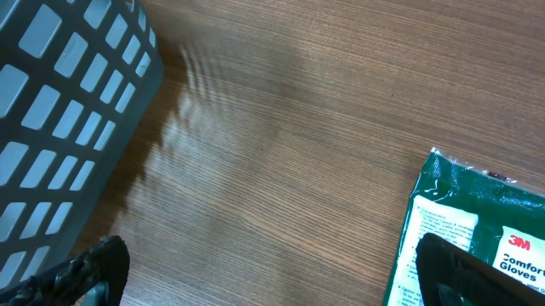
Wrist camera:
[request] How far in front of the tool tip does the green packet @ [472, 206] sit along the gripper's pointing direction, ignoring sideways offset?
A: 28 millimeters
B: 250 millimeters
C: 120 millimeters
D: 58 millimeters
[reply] C
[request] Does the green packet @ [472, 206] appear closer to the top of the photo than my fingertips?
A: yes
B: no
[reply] A
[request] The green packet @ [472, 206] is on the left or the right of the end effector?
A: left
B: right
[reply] B
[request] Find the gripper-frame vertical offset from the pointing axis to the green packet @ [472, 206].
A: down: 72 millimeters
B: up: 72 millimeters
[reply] A
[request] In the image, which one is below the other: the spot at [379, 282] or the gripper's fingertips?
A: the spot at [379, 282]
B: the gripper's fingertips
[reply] A
